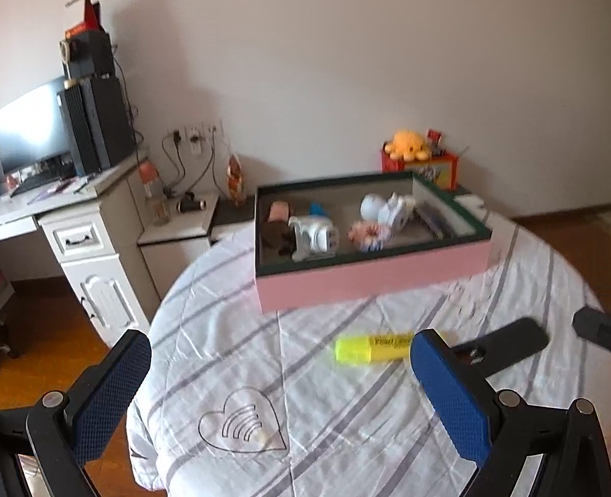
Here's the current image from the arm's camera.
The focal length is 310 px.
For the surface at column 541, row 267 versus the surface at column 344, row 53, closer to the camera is the surface at column 541, row 267.
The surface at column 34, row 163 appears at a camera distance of 1.019 metres.
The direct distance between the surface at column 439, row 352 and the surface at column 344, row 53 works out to 1.390 metres.
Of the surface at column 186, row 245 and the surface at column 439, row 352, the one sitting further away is the surface at column 186, row 245.
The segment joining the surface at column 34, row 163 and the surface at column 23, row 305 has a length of 1.008 metres.
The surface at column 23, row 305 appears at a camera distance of 1.375 metres.
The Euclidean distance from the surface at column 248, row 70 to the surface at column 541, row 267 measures 1.253 metres.
